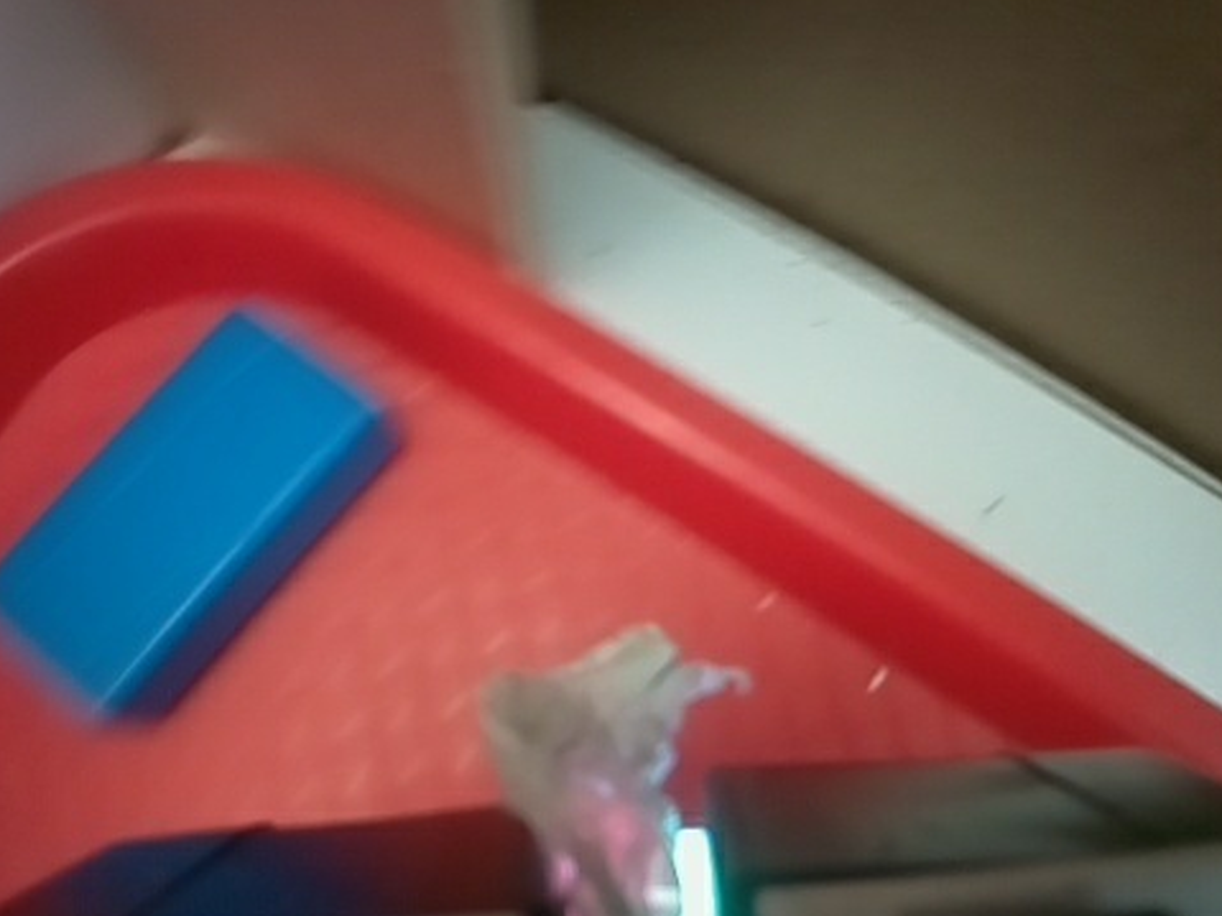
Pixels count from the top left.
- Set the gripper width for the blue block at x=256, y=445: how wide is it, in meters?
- Somewhere near 0.032 meters.
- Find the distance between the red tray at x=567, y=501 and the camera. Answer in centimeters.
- About 13.9 centimeters from the camera.
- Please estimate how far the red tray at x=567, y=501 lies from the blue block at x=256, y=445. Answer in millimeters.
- 48 millimeters
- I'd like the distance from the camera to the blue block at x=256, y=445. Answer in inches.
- Depth: 4.9 inches.
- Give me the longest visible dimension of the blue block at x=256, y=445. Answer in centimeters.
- About 6.0 centimeters, I think.
